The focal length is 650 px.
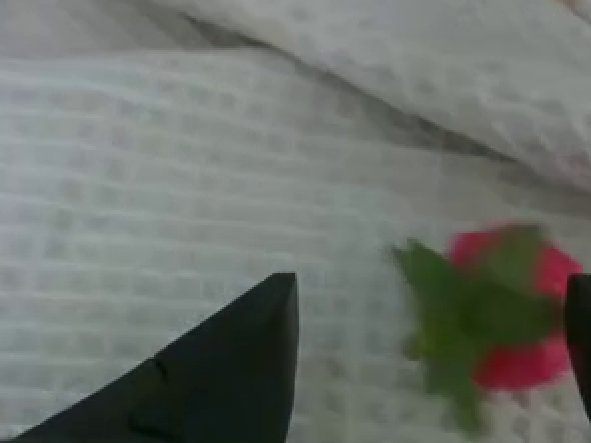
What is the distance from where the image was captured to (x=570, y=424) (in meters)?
0.123

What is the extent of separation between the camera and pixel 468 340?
0.414ft

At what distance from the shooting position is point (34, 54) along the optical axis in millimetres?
177

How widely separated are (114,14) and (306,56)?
0.197 ft

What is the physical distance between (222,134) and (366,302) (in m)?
0.052

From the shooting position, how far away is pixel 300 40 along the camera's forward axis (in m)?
0.150

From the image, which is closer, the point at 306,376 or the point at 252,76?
the point at 306,376

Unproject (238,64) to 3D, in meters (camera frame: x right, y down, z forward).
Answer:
(-0.013, -0.038, 0.158)

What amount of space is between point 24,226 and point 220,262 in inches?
1.64

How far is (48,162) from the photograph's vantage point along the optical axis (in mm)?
150

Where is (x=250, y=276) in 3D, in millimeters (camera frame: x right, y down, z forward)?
(-9, 12, 143)

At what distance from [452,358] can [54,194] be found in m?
0.091

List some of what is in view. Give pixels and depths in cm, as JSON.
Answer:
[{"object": "red berry", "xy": [508, 324], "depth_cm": 12.3}]

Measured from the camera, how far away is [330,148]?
156 millimetres

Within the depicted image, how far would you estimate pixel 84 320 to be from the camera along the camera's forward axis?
13.9 cm

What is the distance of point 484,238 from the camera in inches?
5.13

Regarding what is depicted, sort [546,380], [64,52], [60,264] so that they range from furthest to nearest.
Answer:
[64,52] > [60,264] > [546,380]

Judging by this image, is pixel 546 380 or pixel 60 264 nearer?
pixel 546 380
